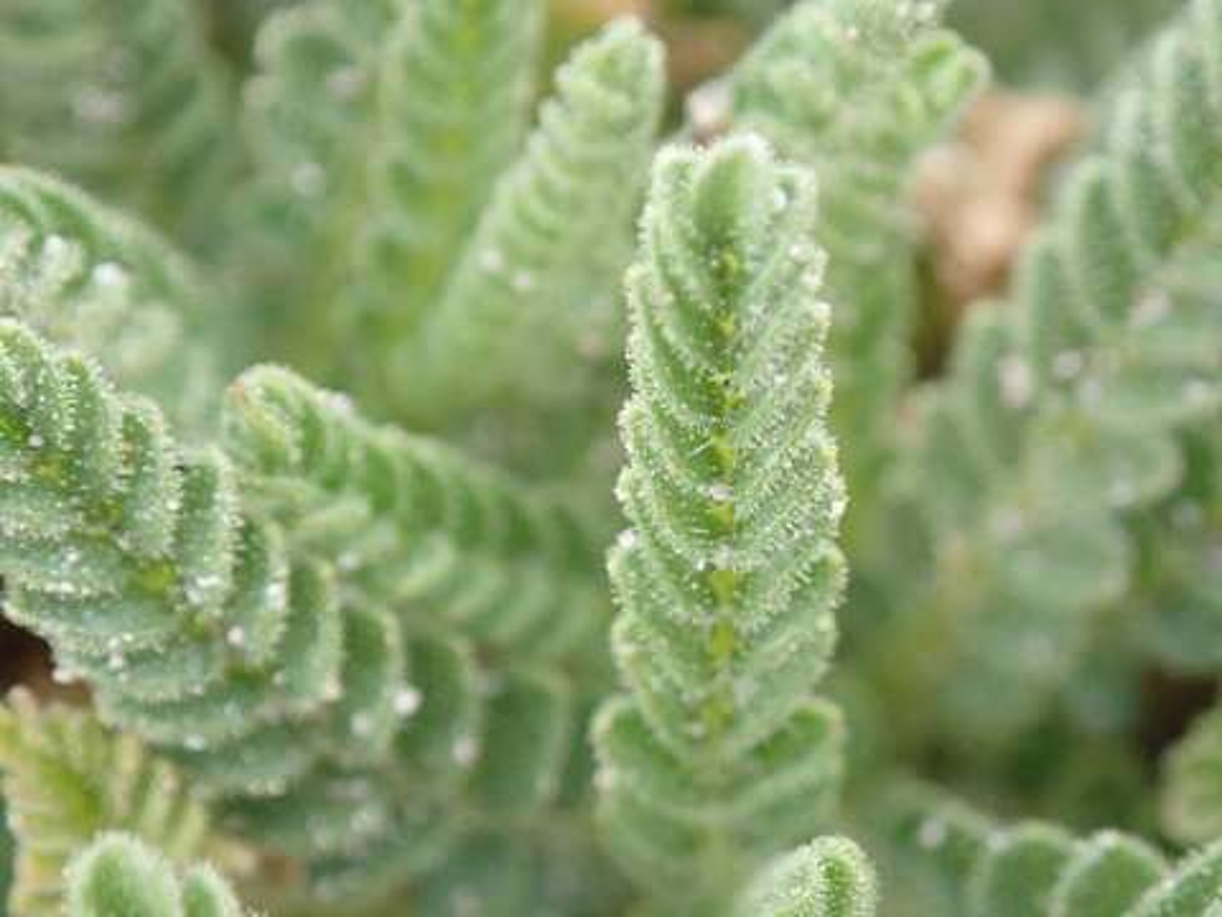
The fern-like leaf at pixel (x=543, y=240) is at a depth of 14 cm.
